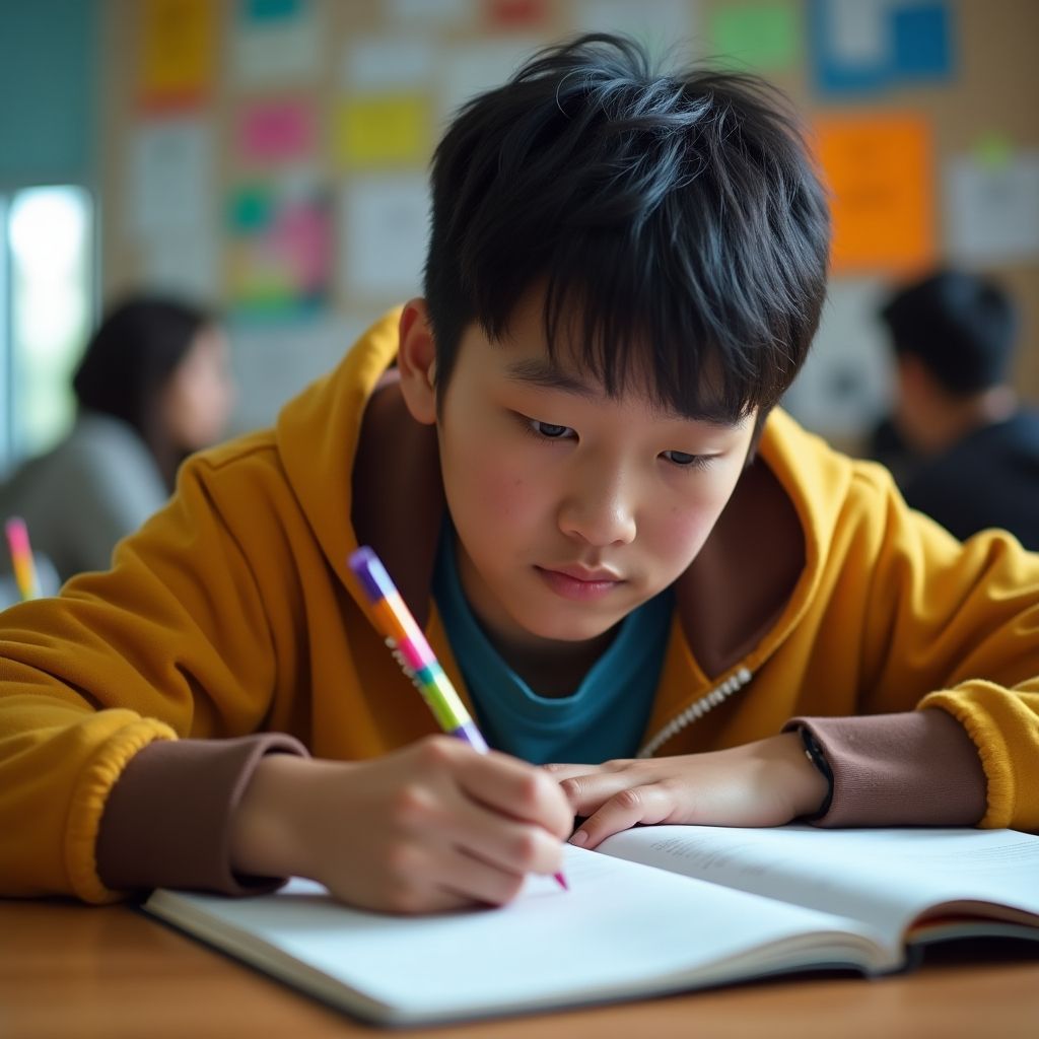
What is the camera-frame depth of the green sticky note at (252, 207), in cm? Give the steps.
Edges: (249, 185), (249, 234)
Physical size across the view ≈ 12.6 cm
Size in the image = 234 - 185 = 49 px
Focal length ≈ 1390 px
Depth = focal length · physical size / size in the image = 1390 · 12.6 / 49 = 357.4 cm
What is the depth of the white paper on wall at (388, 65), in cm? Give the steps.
Edges: (343, 66), (434, 63)
Physical size across the view ≈ 22.4 cm
Size in the image = √((434 - 343)² + (66 - 63)²) = 91 px
Depth = focal length · physical size / size in the image = 1390 · 22.4 / 91 = 342.2 cm
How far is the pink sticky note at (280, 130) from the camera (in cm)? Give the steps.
Edges: (237, 130), (314, 130)
Physical size across the view ≈ 19.4 cm
Size in the image = 314 - 237 = 77 px
Depth = focal length · physical size / size in the image = 1390 · 19.4 / 77 = 350.2 cm
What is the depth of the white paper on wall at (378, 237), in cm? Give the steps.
Edges: (384, 173), (384, 302)
Physical size across the view ≈ 31.5 cm
Size in the image = 302 - 173 = 129 px
Depth = focal length · physical size / size in the image = 1390 · 31.5 / 129 = 339.4 cm
